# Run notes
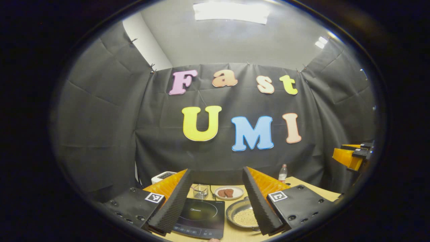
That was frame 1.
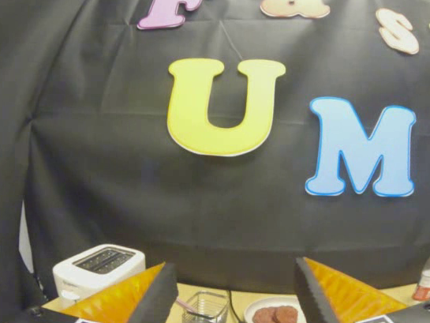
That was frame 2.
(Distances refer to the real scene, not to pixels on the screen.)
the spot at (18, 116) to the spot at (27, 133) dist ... 8 centimeters
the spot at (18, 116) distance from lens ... 68 centimeters
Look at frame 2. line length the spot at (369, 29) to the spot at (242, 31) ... 50 centimeters
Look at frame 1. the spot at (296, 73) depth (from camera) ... 105 centimeters
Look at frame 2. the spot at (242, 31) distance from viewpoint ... 78 centimeters
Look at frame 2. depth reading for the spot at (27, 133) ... 73 centimeters
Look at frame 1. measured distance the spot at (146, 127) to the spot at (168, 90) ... 53 centimeters
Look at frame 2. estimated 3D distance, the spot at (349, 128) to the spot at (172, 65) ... 61 centimeters
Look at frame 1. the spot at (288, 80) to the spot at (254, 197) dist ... 147 centimeters
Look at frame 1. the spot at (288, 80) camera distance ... 102 centimeters
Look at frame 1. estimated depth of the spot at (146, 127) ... 95 centimeters
